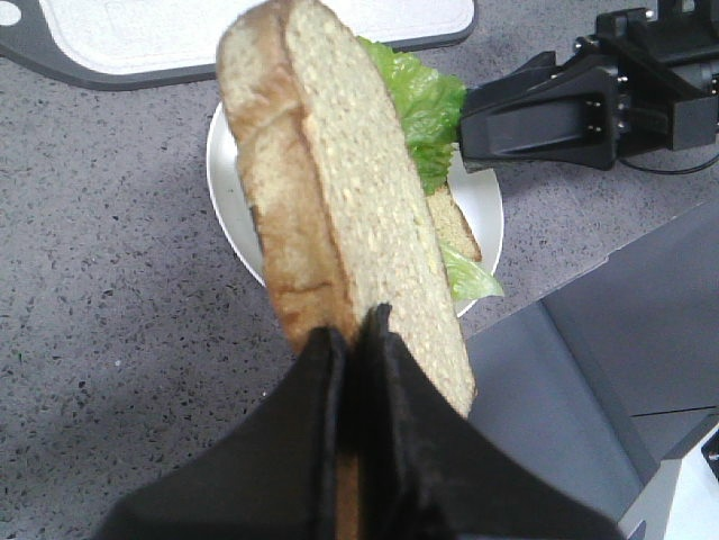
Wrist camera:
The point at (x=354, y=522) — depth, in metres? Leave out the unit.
0.109
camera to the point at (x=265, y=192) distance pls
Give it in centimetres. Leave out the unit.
11.9
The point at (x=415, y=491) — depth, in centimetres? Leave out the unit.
6.4
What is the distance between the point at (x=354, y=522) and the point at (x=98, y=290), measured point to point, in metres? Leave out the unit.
0.192
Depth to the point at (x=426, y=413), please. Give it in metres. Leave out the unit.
0.086
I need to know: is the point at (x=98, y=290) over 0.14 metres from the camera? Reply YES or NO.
YES.
